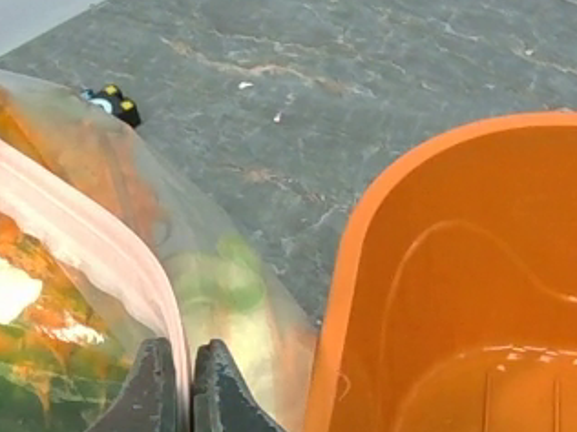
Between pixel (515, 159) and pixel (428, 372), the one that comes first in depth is pixel (515, 159).
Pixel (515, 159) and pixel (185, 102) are 0.33 m apart.
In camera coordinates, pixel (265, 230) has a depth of 0.51 m.
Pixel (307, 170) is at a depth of 0.54 m.
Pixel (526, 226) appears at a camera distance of 0.35 m.
